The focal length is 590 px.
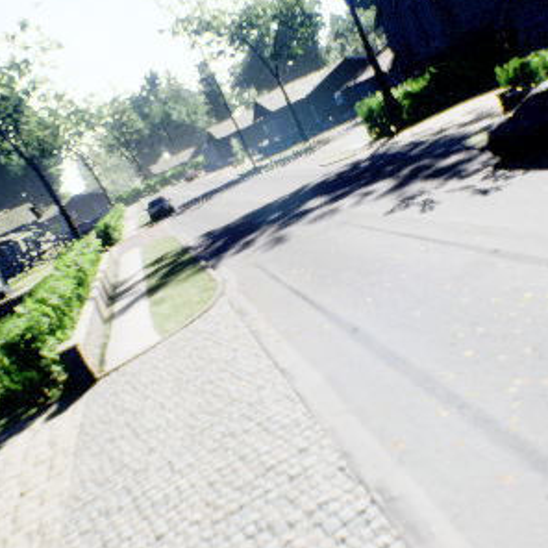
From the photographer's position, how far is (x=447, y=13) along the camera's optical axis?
37.0 meters

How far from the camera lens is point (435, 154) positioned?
20.3m

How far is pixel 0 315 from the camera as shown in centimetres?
3124

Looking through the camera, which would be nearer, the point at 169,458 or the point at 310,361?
the point at 169,458

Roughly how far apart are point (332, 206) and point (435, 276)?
413 inches

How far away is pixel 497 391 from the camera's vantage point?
19.6ft

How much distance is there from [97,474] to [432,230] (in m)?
7.62

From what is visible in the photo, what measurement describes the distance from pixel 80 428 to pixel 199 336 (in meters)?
2.87

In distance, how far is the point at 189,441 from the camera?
8.09m

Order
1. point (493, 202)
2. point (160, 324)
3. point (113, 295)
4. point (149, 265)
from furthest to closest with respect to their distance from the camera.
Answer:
point (149, 265), point (113, 295), point (160, 324), point (493, 202)

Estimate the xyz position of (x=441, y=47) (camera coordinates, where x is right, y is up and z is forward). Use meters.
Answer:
(11.31, 15.29, 37.88)

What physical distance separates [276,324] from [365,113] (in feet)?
81.0

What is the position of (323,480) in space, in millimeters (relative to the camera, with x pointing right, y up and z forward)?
(505, -1995, 5981)

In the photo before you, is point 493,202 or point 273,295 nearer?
point 493,202

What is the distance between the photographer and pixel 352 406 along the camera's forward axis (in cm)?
703

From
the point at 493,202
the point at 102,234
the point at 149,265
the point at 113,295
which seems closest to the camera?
the point at 493,202

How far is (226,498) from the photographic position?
6.42 meters

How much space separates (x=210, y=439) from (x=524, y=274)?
4.81 meters

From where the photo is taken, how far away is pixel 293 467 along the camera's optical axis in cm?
642

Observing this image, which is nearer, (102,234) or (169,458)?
(169,458)

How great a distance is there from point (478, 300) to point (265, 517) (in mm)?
4124

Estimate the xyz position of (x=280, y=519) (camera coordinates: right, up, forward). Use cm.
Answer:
(9, -225, 572)

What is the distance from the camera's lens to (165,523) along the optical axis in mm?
6599
